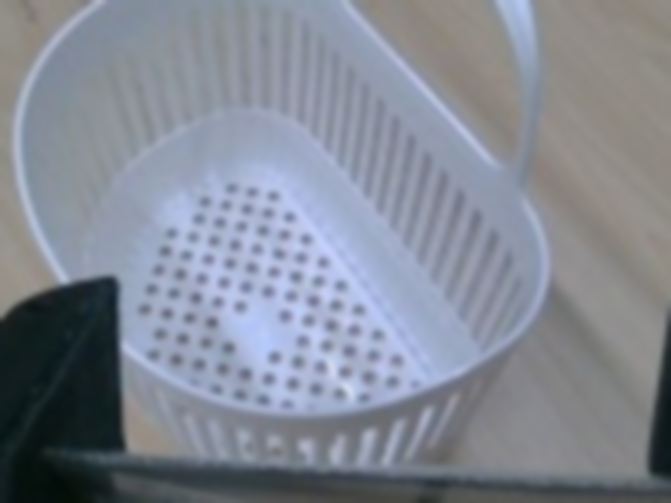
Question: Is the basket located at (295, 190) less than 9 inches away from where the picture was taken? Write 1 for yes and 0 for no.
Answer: 0

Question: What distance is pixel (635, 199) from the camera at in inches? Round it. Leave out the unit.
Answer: 15

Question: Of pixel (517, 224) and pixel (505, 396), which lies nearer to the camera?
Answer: pixel (517, 224)

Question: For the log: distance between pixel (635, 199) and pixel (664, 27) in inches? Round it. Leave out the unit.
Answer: 4

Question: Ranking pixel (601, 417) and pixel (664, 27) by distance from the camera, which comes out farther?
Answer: pixel (664, 27)

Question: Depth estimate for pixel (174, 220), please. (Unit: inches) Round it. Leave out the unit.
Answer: 14

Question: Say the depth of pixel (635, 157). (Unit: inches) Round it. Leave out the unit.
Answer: 15

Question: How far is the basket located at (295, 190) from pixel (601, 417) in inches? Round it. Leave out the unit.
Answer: 6

